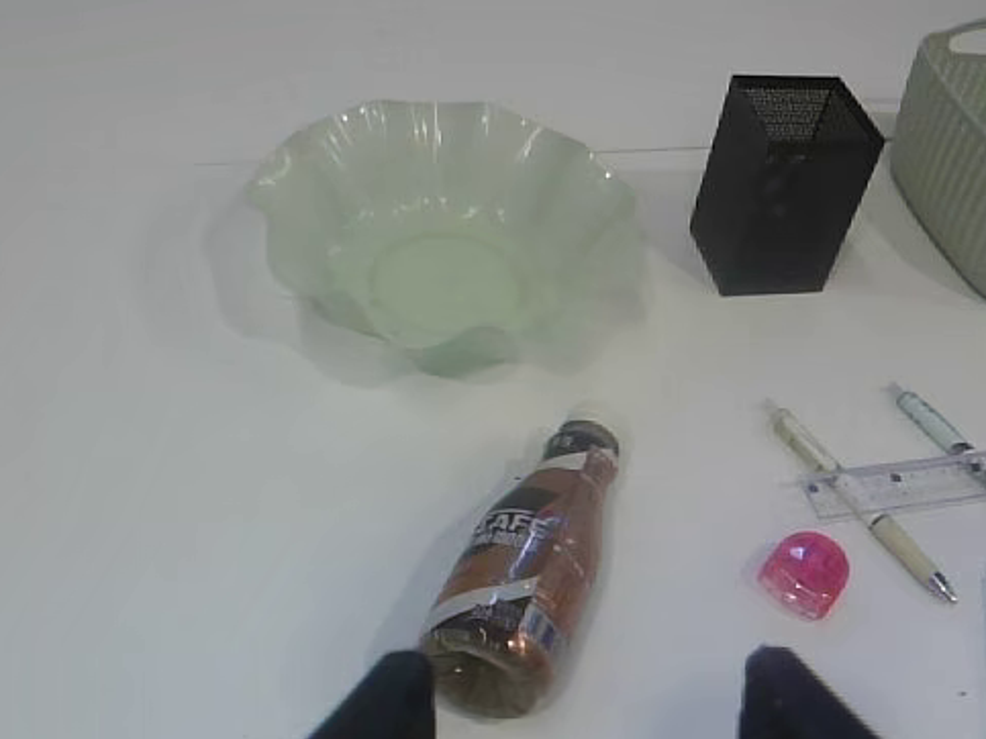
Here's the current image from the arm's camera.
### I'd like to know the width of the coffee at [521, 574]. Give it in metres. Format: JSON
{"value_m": 0.057}

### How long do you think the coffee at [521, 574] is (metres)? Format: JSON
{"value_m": 0.149}

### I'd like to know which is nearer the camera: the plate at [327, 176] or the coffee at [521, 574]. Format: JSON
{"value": "coffee"}

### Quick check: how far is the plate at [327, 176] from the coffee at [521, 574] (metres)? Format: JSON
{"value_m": 0.303}

